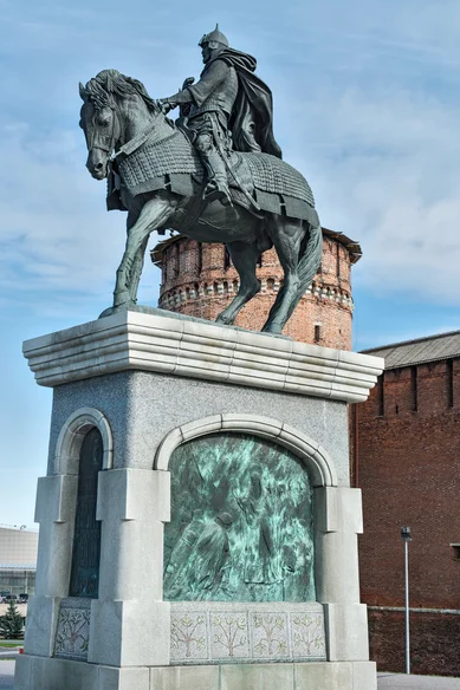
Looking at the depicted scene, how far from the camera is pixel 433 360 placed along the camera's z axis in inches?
1294

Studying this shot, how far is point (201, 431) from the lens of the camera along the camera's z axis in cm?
682

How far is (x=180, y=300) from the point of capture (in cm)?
3838

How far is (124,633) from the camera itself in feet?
19.7

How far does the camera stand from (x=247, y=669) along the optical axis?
21.5 feet

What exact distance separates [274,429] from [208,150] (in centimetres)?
230

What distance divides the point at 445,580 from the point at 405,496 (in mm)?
3429

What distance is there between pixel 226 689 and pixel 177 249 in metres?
33.8

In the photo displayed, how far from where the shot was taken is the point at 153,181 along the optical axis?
7257 mm

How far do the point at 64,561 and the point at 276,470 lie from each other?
5.73 ft

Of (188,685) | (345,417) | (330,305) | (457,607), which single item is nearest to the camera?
(188,685)

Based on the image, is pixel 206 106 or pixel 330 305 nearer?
pixel 206 106

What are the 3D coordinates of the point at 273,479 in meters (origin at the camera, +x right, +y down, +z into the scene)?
(0.34, 1.05, 7.25)

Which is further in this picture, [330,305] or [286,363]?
[330,305]

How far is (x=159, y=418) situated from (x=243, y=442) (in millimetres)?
828

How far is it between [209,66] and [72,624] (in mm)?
4745

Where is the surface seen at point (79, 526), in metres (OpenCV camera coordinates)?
(-1.11, 1.34, 6.86)

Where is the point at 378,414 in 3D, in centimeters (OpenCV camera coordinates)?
(556, 258, 3474)

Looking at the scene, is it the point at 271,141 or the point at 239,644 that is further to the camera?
the point at 271,141

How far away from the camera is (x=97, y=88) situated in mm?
7281

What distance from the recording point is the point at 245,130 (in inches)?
323

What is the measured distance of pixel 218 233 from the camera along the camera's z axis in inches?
311

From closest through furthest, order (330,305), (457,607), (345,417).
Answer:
(345,417), (457,607), (330,305)
